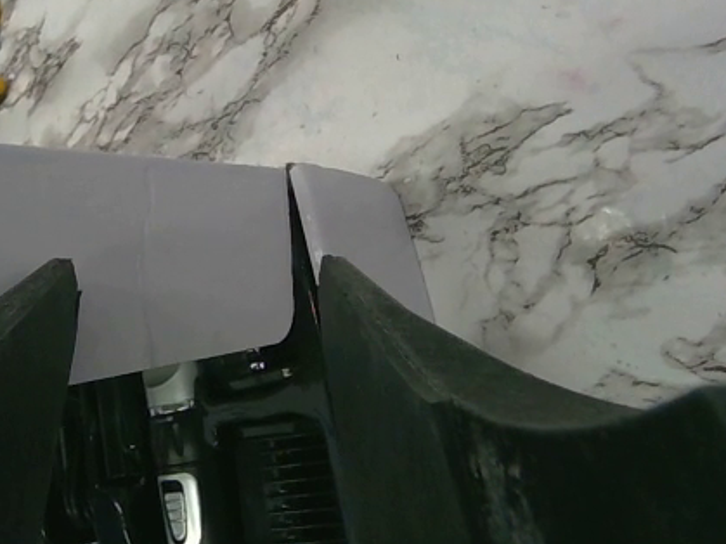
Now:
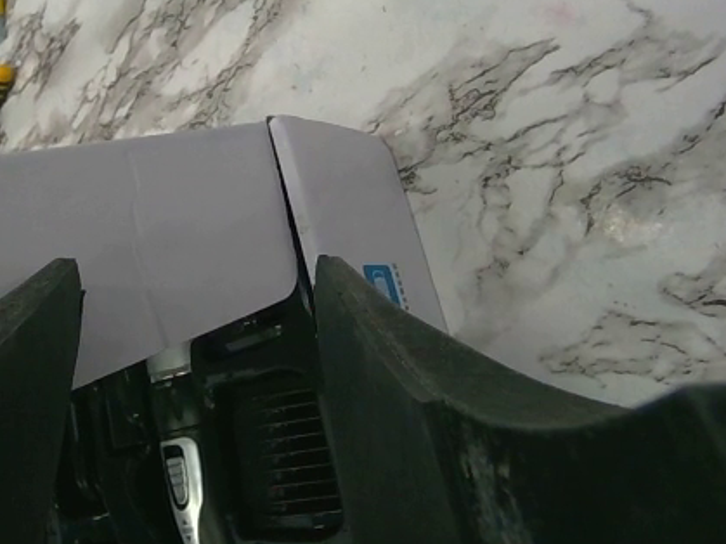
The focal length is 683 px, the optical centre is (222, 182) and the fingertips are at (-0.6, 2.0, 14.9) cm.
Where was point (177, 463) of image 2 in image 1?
[176, 498]
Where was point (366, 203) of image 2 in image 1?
[374, 246]
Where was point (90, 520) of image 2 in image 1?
out of view
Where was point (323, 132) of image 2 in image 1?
[336, 176]
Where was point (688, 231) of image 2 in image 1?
[692, 298]
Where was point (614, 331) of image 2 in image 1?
[616, 390]
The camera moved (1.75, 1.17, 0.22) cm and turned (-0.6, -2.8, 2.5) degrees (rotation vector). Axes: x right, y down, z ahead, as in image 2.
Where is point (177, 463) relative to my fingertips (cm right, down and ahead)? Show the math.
Same point in image 1: (176, 498)
Lens distortion: small
Corrected for the turn = (176, 498) rotated by (0.6, 2.8, -2.5) degrees = (223, 490)
Shift in x = 223 - 177 = 46 px
Pixels from centre = 223 - 222 = 1 px
Depth = (focal length × move right - pixels from centre × move ahead) / shift = (683 × 1.75 - 1 × 0.22) / 46 = (1195.25 - 0.22) / 46 = 1195.03 / 46 = 26.0 cm
Right of the camera = (x - centre x) × depth / focal length = (177 - 222) × 26.0 / 683 = -1.7 cm
Down from the camera = (y - centre y) × depth / focal length = (463 - 182) × 26.0 / 683 = 10.7 cm
Offset = (right, down, depth) - fingertips = (-1.7, 10.7, 26.0) - (-0.6, 2.0, 14.9) = (-1.1, 8.7, 11.1) cm
Between the fingers? no
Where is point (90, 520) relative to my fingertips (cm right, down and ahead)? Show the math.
Same point in image 1: out of view, so can't triangulate
Estimated depth ≈ 29.6 cm
Right of the camera ≈ -5.8 cm
Down from the camera ≈ 14.8 cm
Offset = (right, down, depth) - fingertips = (-5.8, 14.8, 29.6) - (-0.6, 2.0, 14.9) = (-5.2, 12.8, 14.7) cm
Between the fingers? no
